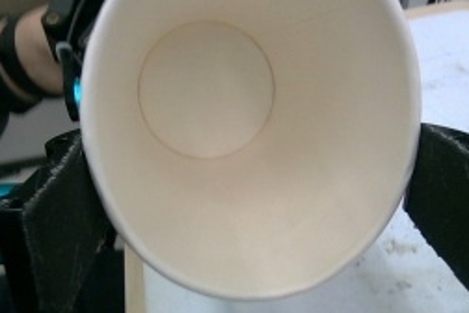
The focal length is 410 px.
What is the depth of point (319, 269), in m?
0.101
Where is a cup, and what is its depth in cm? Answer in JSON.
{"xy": [242, 116], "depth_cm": 14.6}
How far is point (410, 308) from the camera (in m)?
0.241
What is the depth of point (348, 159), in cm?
11.5
